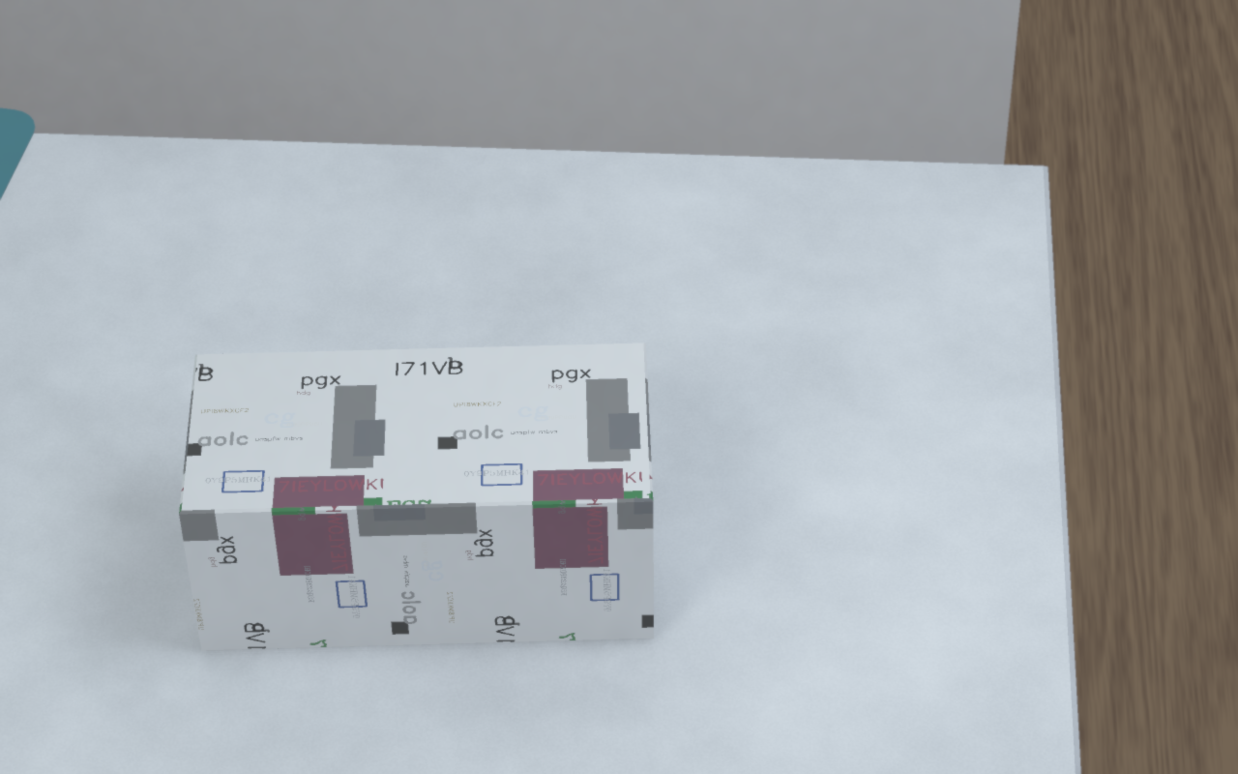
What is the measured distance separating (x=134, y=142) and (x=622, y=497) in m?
0.312

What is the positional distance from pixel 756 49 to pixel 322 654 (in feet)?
1.907

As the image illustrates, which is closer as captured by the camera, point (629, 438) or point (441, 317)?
point (629, 438)

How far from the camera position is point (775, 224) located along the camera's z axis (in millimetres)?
1118

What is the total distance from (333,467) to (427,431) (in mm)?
32

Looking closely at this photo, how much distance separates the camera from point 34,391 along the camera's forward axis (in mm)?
1062

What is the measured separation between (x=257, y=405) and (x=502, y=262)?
0.547ft

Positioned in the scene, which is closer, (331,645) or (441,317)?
(331,645)

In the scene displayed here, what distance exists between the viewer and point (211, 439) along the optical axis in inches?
37.53

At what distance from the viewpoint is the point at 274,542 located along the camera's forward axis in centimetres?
94.2

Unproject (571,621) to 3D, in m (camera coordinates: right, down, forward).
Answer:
(-0.015, 0.074, 0.972)

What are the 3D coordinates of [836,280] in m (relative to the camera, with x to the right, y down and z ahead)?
(0.077, -0.038, 1.097)

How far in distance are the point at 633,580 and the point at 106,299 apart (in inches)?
9.75

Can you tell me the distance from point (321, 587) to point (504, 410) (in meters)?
0.079

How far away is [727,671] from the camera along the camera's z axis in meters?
0.970

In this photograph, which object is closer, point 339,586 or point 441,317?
point 339,586

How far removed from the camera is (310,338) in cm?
107.9

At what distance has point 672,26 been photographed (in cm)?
147.1

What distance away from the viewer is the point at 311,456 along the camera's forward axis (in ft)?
3.109

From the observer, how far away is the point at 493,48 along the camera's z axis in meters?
1.488

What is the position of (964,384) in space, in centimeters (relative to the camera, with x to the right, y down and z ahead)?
(11.9, -0.1, 105.9)
